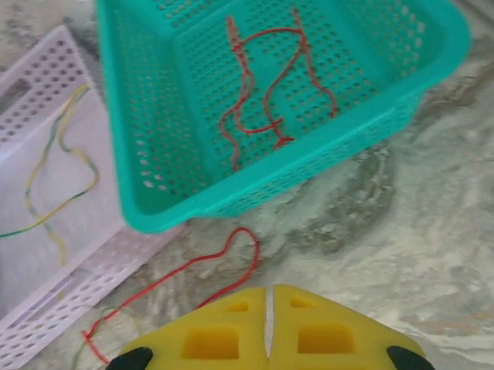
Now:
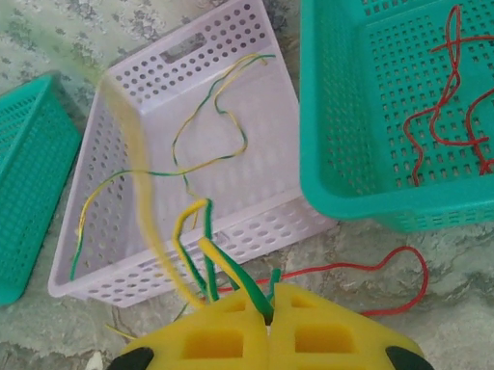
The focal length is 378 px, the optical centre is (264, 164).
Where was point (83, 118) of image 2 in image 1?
out of view
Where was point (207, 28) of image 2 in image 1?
[27, 72]
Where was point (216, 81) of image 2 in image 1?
[56, 120]
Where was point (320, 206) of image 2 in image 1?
[138, 227]
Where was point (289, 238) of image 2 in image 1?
[149, 251]
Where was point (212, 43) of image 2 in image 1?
[39, 85]
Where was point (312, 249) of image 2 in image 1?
[171, 253]
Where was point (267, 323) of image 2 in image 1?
on the gripper
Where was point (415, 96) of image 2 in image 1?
[226, 95]
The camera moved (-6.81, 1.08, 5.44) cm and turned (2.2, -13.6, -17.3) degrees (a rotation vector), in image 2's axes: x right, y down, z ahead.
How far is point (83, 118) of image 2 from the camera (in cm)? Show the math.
Same point in image 1: out of view, so can't triangulate
Depth by eye ≈ 66.8 cm
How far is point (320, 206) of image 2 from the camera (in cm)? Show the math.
Same point in image 1: (138, 227)
Lens distortion: small
Corrected for the turn = (138, 227) rotated by (-2.2, 13.6, 17.3) degrees = (216, 213)
Shift in x = 216 − 320 = -104 px
Pixels from centre = 216 − 264 = -48 px
Depth = (focal length × move right − pixels from centre × move ahead) ÷ shift = (378 × (-6.81) − (-48) × 5.44) ÷ (-104) = (-2574.18 − (-261.12)) ÷ (-104) = -2313.06 ÷ (-104) = 22.2 cm
